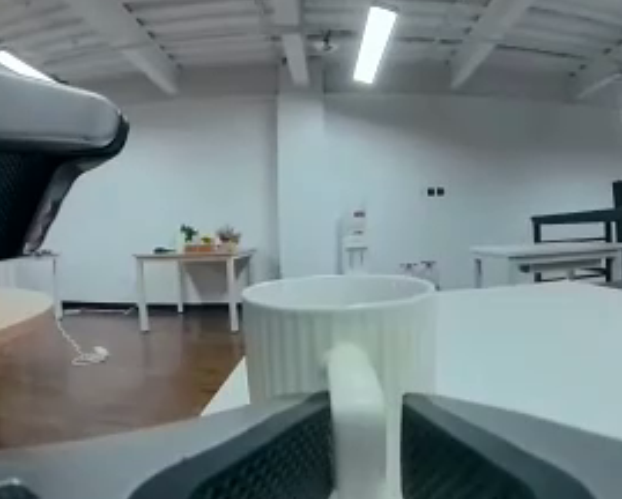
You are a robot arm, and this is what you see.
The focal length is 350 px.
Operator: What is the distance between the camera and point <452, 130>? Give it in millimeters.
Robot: 3745 millimeters.
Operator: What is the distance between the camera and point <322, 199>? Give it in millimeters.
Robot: 3834 millimeters.
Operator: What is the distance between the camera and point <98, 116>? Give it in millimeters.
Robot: 142 millimeters.
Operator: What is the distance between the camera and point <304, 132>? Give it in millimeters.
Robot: 3765 millimeters.
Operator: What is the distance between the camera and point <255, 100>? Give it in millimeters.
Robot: 3916 millimeters.
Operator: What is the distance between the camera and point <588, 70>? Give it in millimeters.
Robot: 3185 millimeters.
